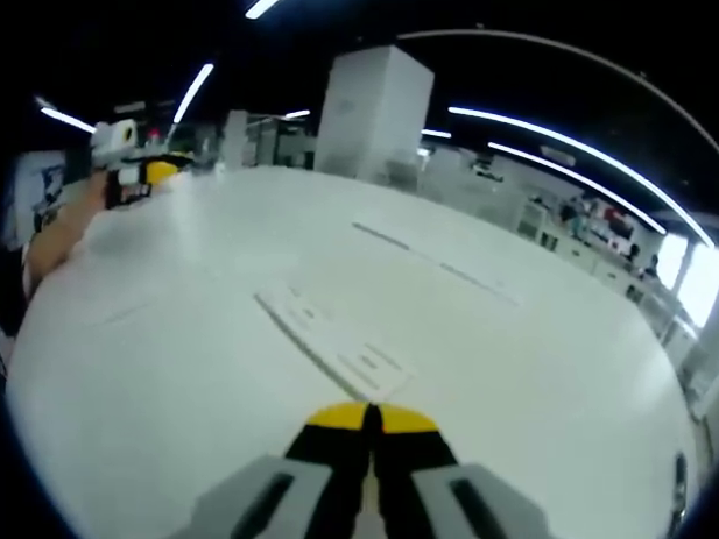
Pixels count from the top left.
Where in the image do you see a long white strip, and how far from the camera (in m)? -> (330, 338), 0.16 meters
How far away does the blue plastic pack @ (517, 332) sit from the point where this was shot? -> not found
